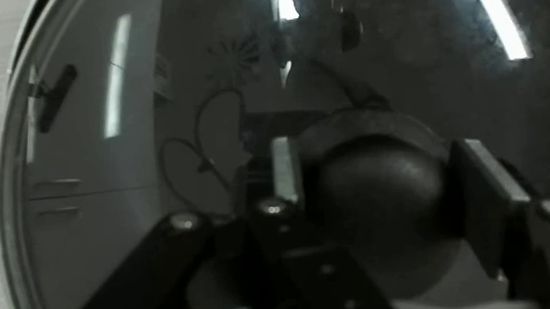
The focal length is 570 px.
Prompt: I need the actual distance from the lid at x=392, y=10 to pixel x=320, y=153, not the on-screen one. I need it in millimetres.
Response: About 71 millimetres.

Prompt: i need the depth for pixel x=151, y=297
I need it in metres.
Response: It's roughly 0.098 metres from the lens.

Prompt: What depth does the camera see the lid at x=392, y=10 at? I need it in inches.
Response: Roughly 7.8 inches from the viewpoint.

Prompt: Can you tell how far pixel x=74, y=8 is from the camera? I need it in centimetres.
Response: 19.6 centimetres or so.

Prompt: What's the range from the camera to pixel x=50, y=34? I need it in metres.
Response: Depth: 0.197 metres.

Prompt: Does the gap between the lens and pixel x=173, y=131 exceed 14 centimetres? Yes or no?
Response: yes

